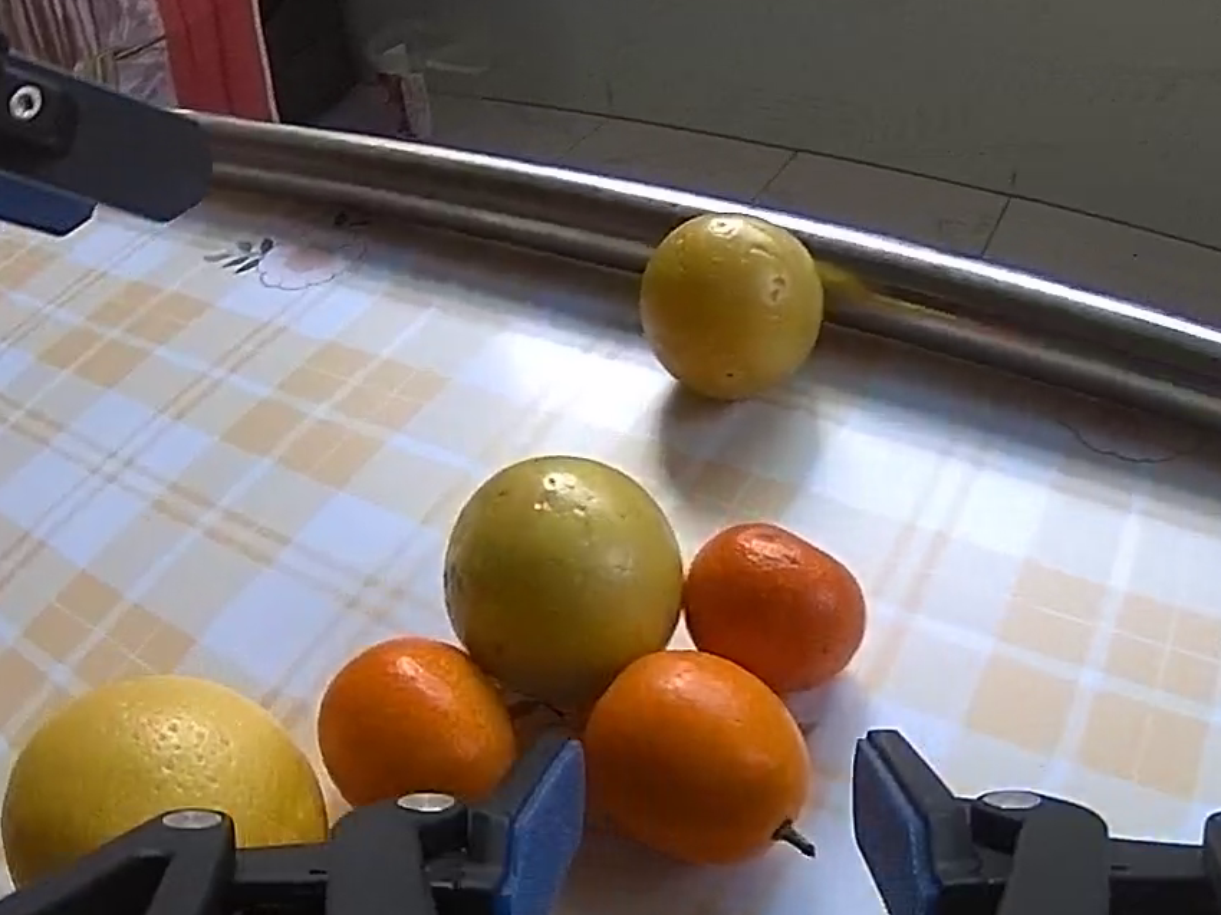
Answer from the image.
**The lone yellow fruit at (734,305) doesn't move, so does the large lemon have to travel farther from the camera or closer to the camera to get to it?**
farther

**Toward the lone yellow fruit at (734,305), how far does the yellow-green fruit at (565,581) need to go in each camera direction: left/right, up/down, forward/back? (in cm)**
3.1 cm to the right, 6.1 cm up, 6.9 cm forward

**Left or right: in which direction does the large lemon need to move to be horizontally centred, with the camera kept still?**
right

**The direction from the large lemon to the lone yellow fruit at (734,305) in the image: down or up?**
up

